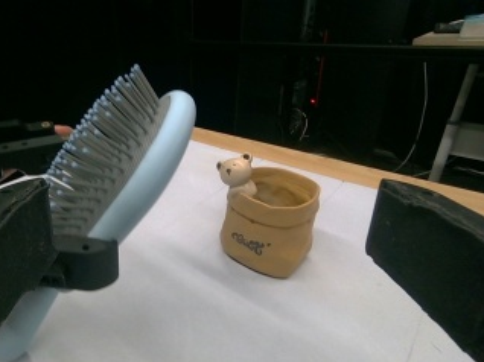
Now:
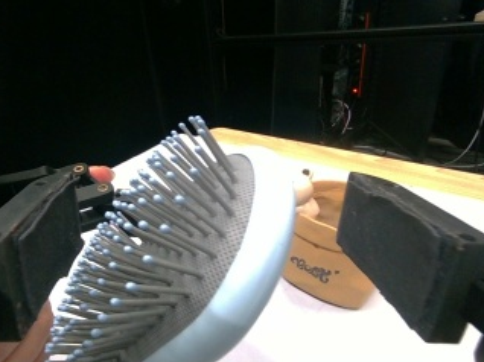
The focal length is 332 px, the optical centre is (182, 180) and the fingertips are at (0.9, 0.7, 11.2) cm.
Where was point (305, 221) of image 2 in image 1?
[244, 199]
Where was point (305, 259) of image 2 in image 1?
[243, 234]
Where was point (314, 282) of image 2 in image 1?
[250, 254]
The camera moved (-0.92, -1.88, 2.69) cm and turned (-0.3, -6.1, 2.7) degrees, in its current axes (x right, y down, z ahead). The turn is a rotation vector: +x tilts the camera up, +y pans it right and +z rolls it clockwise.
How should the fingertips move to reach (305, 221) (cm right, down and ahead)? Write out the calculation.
In image 1: (244, 199)
Lens distortion: small
With the camera's turn undone = (244, 199) rotated by (0.3, 6.1, -2.7) degrees = (282, 194)
Shift in y = 194 - 221 = -27 px
Pixels from centre = 194 - 180 = 14 px
Depth = (focal length * move down - pixels from centre * move ahead) / shift = (332 * (-1.88) - 14 * 2.69) / (-27) = (-624.16 - 37.66) / (-27) = -661.82 / (-27) = 24.5 cm
Right of the camera = (x - centre x) * depth / focal length = (305 - 182) * 24.5 / 332 = 9.1 cm
Down from the camera = (y - centre y) * depth / focal length = (221 - 180) * 24.5 / 332 = 3.0 cm
From the fingertips = (right, down, depth) - fingertips = (9.1, 3.0, 24.5) - (0.9, 0.7, 11.2) = (8.2, 2.3, 13.3) cm
Between the fingers? no
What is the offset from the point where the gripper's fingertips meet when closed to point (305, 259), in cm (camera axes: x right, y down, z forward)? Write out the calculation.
In image 1: (243, 234)
Lens distortion: small
With the camera's turn undone = (243, 234) rotated by (0.3, 6.1, -2.7) degrees = (283, 230)
Shift in y = 230 - 259 = -29 px
Pixels from centre = 230 - 180 = 50 px
Depth = (focal length * move down - pixels from centre * move ahead) / shift = (332 * (-1.88) - 50 * 2.69) / (-29) = (-624.16 - 134.5) / (-29) = -758.66 / (-29) = 26.2 cm
Right of the camera = (x - centre x) * depth / focal length = (305 - 182) * 26.2 / 332 = 9.7 cm
Down from the camera = (y - centre y) * depth / focal length = (259 - 180) * 26.2 / 332 = 6.2 cm
From the fingertips = (right, down, depth) - fingertips = (9.7, 6.2, 26.2) - (0.9, 0.7, 11.2) = (8.8, 5.5, 15.0) cm
Between the fingers? no
